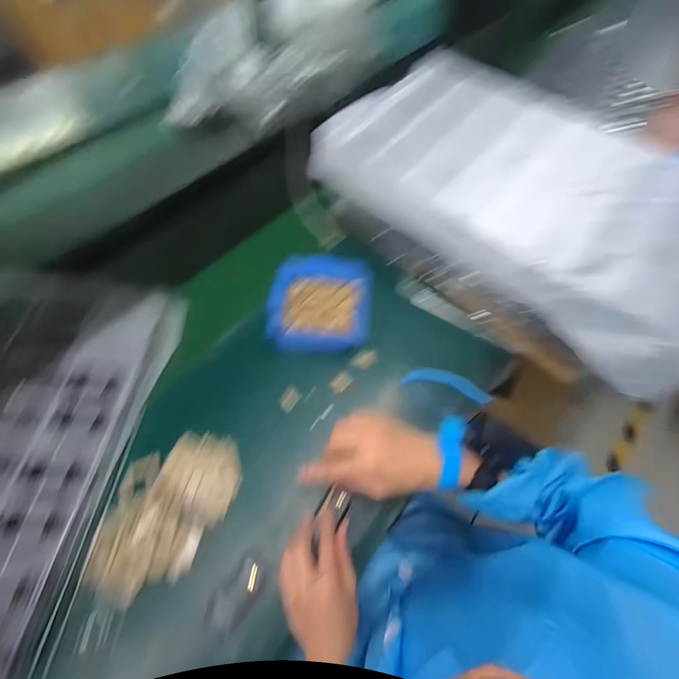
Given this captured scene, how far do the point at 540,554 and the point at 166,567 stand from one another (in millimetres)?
397

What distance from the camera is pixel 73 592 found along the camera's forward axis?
372mm

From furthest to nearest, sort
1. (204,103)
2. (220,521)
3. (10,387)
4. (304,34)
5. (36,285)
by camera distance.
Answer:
(304,34) > (204,103) > (36,285) > (10,387) > (220,521)

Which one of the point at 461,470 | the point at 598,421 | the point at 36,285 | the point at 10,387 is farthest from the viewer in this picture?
the point at 598,421

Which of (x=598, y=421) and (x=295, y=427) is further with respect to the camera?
(x=598, y=421)

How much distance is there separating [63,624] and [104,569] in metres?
0.056

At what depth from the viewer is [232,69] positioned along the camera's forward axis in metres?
0.860

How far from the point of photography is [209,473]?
0.431m

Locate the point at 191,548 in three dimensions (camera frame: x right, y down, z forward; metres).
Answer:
(-0.177, 0.251, 0.397)

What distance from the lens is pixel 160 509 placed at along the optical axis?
15.92 inches

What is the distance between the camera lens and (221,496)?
42.2cm

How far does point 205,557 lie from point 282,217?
0.558 metres

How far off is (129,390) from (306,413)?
0.829 feet

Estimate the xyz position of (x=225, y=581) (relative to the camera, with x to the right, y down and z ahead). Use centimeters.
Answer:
(-13.1, 27.9, 38.1)

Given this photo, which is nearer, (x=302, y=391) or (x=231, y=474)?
(x=231, y=474)

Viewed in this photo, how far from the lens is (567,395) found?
122.1cm

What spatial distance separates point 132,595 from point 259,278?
0.461 m

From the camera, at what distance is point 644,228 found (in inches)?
16.50

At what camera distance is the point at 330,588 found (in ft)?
1.147

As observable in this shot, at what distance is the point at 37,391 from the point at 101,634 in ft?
1.023

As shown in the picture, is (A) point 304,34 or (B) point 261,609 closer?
(B) point 261,609

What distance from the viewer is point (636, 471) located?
4.004 feet

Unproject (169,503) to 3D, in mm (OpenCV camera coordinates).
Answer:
(-210, 203, 409)
